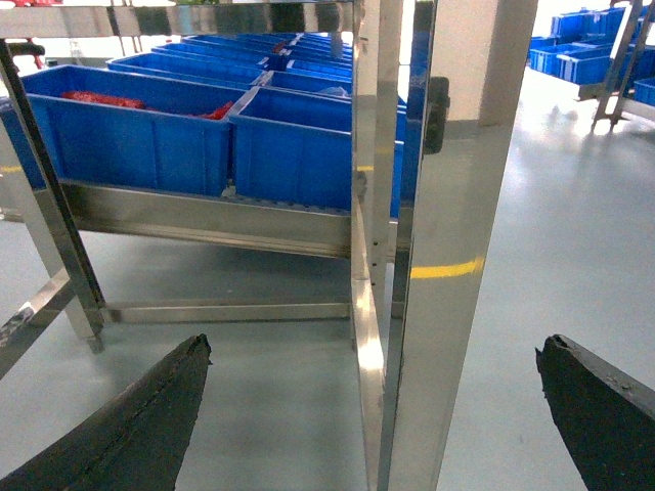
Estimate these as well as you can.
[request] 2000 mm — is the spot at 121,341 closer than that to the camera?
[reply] Yes
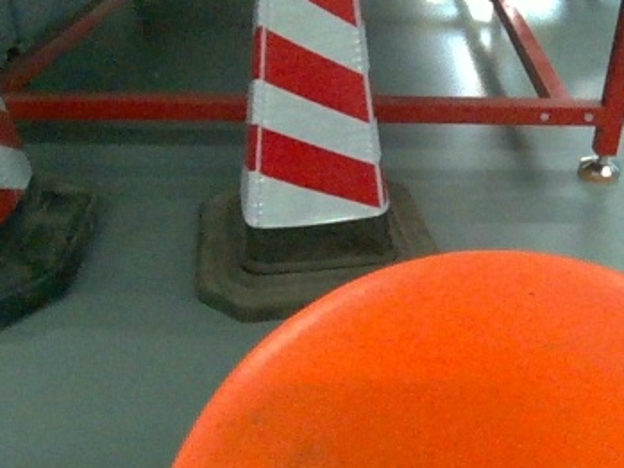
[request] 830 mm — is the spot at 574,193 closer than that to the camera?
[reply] No
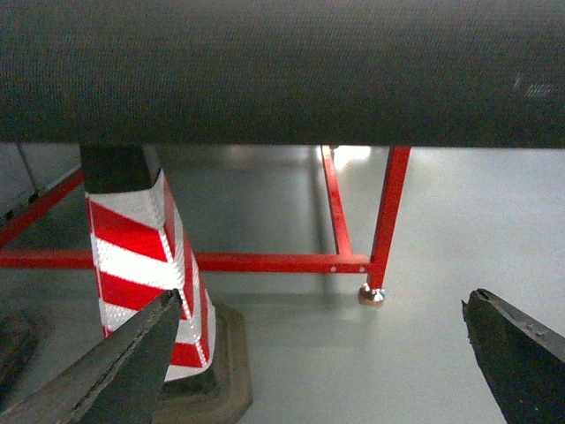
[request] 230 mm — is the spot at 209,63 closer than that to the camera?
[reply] Yes
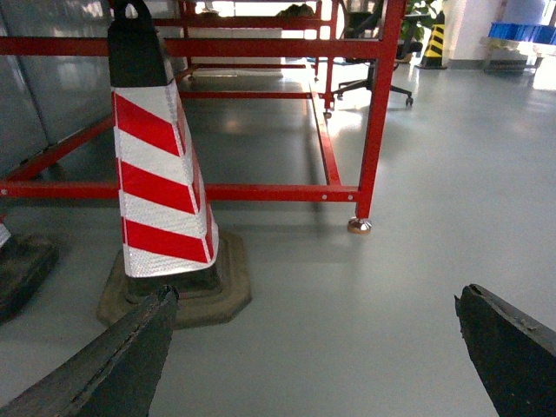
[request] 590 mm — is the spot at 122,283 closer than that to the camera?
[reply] No
